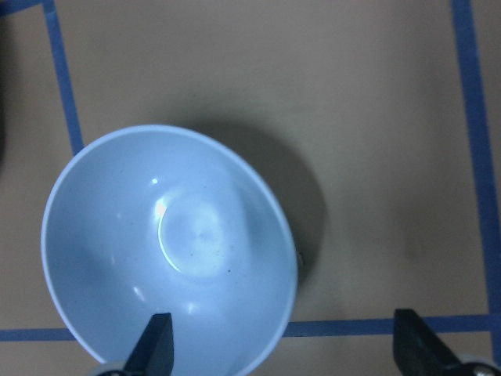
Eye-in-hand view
If the jaws kept going straight ahead, would they pass within 4cm of the bowl at column 171, row 250? Write 1 for yes and 0 for no.

0

What's the camera depth reading for the bowl at column 171, row 250, in cm? Round it. Answer in a sentence.

Measured from the camera, the bowl at column 171, row 250 is 23cm away.

